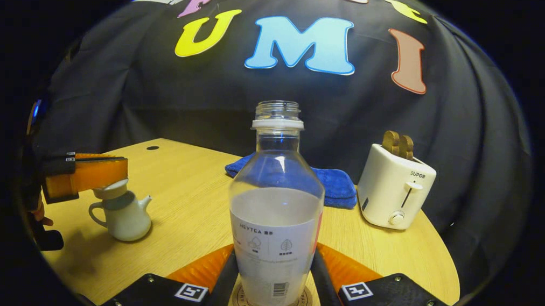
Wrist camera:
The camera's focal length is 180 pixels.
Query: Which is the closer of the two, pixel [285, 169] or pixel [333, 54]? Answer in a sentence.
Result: Measured from the camera, the closer of pixel [285, 169] and pixel [333, 54] is pixel [285, 169].
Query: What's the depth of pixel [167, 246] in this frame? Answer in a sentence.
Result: The depth of pixel [167, 246] is 18.0 centimetres.
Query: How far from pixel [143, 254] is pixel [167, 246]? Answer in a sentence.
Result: distance from pixel [167, 246] to pixel [143, 254] is roughly 4.5 centimetres
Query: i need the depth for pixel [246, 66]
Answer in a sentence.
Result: Along the camera's viewing axis, pixel [246, 66] is 50.6 centimetres out.
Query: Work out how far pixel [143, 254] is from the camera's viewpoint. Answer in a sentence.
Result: The distance from the camera to pixel [143, 254] comes out to 14.8 centimetres.
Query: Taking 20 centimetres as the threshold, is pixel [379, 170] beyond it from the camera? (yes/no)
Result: Yes
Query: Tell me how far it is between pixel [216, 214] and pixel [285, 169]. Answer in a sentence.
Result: Between pixel [216, 214] and pixel [285, 169], the distance is 24.1 centimetres.
